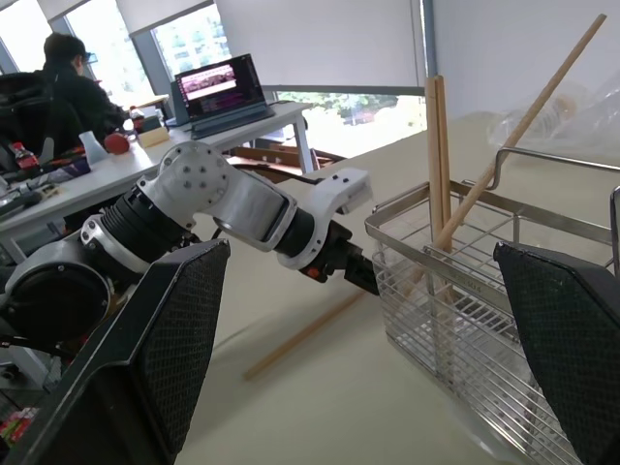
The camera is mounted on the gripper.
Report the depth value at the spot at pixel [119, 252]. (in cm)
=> 30.4
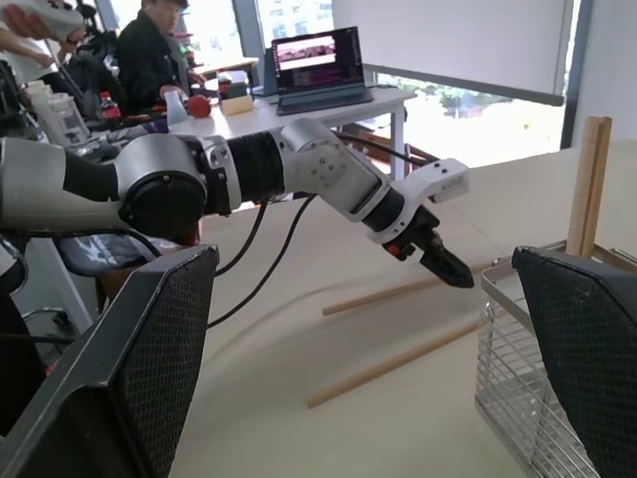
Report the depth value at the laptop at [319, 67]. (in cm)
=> 153.7
